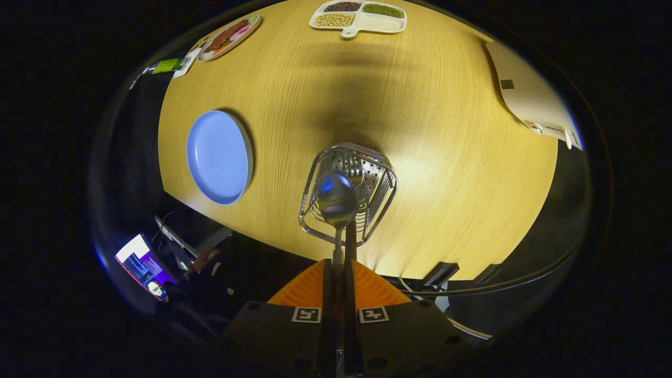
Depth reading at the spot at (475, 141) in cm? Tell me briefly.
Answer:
Approximately 17.8 centimeters.
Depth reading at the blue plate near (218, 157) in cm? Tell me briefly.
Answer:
Approximately 28.4 centimeters.
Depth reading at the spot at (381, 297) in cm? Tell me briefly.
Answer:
Approximately 8.1 centimeters.
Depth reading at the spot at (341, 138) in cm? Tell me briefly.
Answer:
Approximately 22.8 centimeters.
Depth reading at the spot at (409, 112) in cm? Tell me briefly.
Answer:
Approximately 19.0 centimeters.
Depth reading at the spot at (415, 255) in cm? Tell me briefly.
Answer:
Approximately 28.8 centimeters.
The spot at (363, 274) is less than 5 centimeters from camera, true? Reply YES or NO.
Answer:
NO
